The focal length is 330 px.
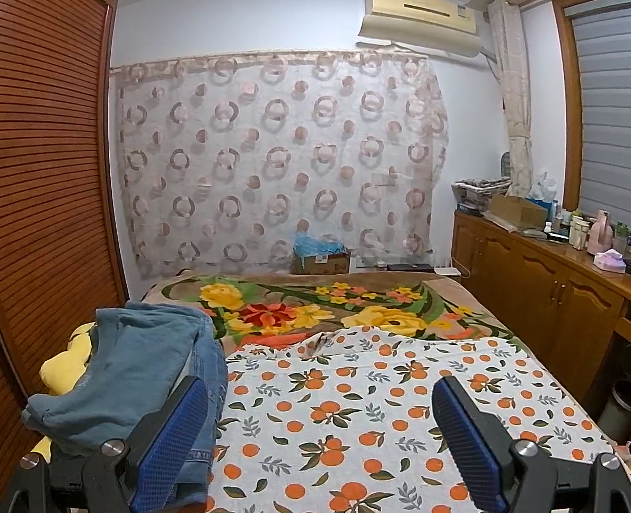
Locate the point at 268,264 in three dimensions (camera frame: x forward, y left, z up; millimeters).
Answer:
(2162, 313, -54)

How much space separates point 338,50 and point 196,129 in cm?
103.8

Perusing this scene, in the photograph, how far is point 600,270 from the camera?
40.86 inches

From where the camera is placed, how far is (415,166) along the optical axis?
2.079 m

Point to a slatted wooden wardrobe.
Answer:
(8, 205)

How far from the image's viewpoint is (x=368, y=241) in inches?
86.32

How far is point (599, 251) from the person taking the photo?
1.181 m

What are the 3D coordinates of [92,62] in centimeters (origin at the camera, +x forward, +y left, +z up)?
(81.6, 78.3, 72.4)

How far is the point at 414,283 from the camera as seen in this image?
1.515 m

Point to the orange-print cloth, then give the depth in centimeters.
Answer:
[353,470], 29.2 centimeters

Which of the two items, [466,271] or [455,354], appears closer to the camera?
[455,354]

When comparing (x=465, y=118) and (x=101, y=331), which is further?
(x=465, y=118)

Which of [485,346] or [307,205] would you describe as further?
[307,205]

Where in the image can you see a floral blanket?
[327, 312]

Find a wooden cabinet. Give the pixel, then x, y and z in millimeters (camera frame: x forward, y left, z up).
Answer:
(549, 285), at (1327, -1161, -107)

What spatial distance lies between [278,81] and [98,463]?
7.110ft

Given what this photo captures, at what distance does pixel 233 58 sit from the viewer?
5.897ft

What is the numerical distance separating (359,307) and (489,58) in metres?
2.110

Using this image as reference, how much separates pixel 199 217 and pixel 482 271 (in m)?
1.854

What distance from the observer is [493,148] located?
82.20 inches

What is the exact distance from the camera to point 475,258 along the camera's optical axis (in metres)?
1.993
